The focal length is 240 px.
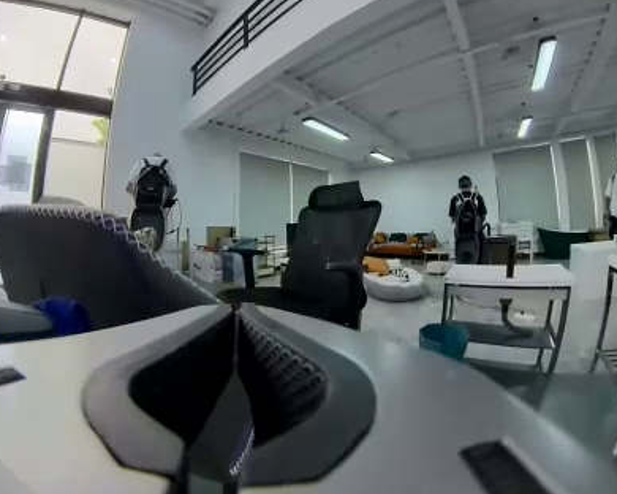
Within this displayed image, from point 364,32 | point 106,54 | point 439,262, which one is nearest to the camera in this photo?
point 364,32

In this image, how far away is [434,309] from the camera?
296.0cm

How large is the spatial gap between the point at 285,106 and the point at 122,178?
273.5 centimetres

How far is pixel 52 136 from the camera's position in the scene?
1.874 m

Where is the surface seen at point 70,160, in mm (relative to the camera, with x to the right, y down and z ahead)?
(-3341, -1079, 2155)

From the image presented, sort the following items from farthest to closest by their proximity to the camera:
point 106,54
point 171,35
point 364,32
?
point 171,35, point 106,54, point 364,32

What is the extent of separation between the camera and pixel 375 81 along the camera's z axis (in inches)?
105.30

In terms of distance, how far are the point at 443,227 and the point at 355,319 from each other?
592.4cm

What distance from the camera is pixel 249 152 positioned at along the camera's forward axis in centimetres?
432.8

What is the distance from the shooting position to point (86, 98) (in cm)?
205.8

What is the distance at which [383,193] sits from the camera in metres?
6.650

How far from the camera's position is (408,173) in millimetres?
6187

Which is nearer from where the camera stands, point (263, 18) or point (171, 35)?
point (263, 18)

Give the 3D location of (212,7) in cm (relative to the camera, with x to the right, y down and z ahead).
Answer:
(-144.1, -416.8, 261.9)

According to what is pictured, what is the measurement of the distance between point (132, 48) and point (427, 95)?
15.658 feet

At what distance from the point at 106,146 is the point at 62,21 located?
2.484 metres

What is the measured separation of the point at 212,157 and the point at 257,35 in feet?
7.191

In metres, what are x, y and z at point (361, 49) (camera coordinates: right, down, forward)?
(0.687, -2.004, 2.037)

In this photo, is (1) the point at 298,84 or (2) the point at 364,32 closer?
(2) the point at 364,32

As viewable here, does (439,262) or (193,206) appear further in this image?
(439,262)

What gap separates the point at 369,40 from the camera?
1901 millimetres

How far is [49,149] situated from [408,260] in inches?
293.75

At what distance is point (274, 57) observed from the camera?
1.826 m
